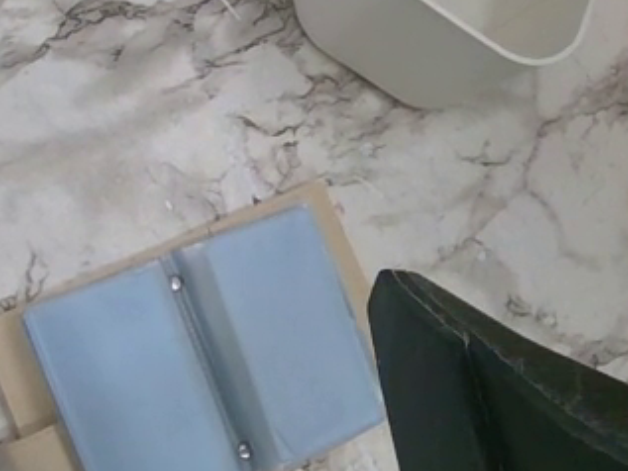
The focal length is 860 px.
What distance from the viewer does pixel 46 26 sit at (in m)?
0.336

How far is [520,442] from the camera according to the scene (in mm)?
96

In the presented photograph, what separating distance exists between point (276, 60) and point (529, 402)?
1.004 feet

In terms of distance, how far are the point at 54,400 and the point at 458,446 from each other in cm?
21.8

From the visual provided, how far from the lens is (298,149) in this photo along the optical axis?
0.381 metres

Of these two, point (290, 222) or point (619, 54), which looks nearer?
point (290, 222)

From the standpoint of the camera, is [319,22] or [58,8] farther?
[319,22]

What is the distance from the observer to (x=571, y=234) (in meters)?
0.441

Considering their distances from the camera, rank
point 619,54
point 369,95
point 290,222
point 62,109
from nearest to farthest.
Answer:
point 62,109
point 290,222
point 369,95
point 619,54

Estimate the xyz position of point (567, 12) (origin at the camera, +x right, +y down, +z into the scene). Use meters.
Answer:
(0.103, -0.093, 0.370)

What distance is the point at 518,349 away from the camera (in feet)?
0.367

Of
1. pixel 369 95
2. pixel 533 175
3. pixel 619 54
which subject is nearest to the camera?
pixel 369 95

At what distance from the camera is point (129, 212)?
341 millimetres

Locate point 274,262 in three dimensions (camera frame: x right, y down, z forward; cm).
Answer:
(-1.7, 1.1, 35.1)

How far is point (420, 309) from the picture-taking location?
129 mm

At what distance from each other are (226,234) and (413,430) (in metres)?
0.218

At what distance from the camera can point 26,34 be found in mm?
332

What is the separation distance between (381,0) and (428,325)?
233 mm

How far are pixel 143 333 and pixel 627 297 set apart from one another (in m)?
0.250

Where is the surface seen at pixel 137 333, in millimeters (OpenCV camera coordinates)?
(-68, 37, 324)

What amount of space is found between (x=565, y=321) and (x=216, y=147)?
189 millimetres

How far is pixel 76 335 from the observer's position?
0.309m
